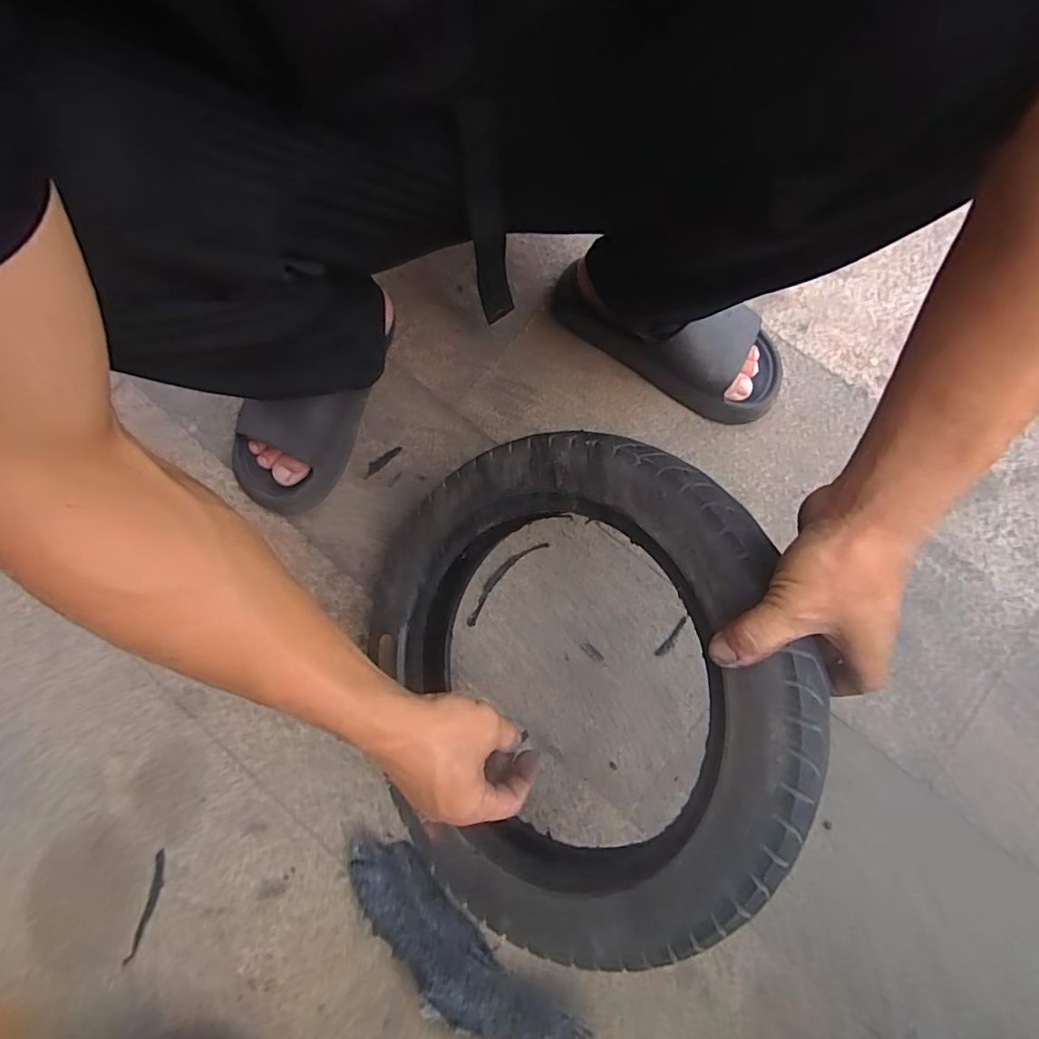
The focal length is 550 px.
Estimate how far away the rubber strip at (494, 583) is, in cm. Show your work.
Edges: (546, 541), (466, 625)
Physical span ≈ 11.7 cm
Apparent span = √((546 - 466)² + (625 - 541)²) = 116 px
Distance from the camera = focal length · physical span / apparent span = 550 · 11.7 / 116 = 55.5 cm
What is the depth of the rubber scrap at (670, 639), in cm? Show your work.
Edges: (687, 617), (655, 657)
Physical span ≈ 5.1 cm
Apparent span = √((687 - 655)² + (657 - 617)²) = 51 px
Distance from the camera = focal length · physical span / apparent span = 550 · 5.1 / 51 = 55.0 cm
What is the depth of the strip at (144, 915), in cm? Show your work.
Edges: (163, 848), (128, 965)
Physical span ≈ 10.8 cm
Apparent span = √((163 - 128)² + (965 - 848)²) = 122 px
Distance from the camera = focal length · physical span / apparent span = 550 · 10.8 / 122 = 48.7 cm
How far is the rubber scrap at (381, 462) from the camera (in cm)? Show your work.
Edges: (364, 474), (402, 448)
Physical span ≈ 4.9 cm
Apparent span = √((402 - 364)² + (474 - 448)²) = 46 px
Distance from the camera = focal length · physical span / apparent span = 550 · 4.9 / 46 = 58.6 cm
